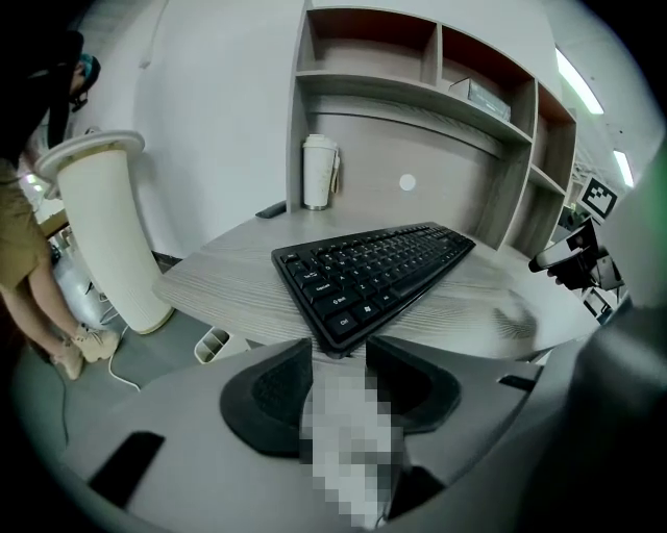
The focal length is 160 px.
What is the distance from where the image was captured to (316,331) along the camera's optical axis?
0.351 feet

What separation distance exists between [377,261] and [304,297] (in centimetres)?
7.5

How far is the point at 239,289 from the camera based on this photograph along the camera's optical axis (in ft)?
0.451

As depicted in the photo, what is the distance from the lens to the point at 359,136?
0.367 m

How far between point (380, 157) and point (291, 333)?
47.9 centimetres

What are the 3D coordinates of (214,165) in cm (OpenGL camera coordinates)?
(-44.4, 35.9, -43.5)

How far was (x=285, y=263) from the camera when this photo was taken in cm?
14.3

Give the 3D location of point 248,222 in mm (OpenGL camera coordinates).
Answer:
(-184, 86, -302)

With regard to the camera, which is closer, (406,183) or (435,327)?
(435,327)

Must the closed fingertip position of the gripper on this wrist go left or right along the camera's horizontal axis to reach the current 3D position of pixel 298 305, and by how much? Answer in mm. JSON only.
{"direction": "left", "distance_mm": 37}

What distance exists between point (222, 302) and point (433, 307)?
0.625 ft

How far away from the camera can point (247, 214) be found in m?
0.529

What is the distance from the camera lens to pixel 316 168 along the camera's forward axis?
1.183 feet

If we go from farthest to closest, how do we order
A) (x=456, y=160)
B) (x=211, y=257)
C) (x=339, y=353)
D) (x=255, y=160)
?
1. (x=255, y=160)
2. (x=456, y=160)
3. (x=211, y=257)
4. (x=339, y=353)

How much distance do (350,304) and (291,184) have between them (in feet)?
1.123

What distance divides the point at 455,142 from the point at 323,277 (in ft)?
1.784

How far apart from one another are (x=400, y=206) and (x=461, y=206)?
0.211m

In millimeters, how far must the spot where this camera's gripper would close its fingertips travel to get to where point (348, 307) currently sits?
21

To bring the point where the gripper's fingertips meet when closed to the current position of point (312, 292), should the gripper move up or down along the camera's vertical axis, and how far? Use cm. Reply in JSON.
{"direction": "up", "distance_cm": 3.1}

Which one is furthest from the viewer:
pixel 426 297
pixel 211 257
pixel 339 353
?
pixel 211 257

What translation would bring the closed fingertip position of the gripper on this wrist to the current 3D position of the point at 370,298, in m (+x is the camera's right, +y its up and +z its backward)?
(0.020, 0.025, -0.013)

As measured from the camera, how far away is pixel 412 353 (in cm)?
6.4

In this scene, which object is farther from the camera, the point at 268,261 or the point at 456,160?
the point at 456,160

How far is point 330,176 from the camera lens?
40.0 centimetres

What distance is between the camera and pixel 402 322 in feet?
0.386

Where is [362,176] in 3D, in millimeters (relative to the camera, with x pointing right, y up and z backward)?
(77, 255, -426)

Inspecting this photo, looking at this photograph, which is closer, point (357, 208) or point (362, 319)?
point (362, 319)
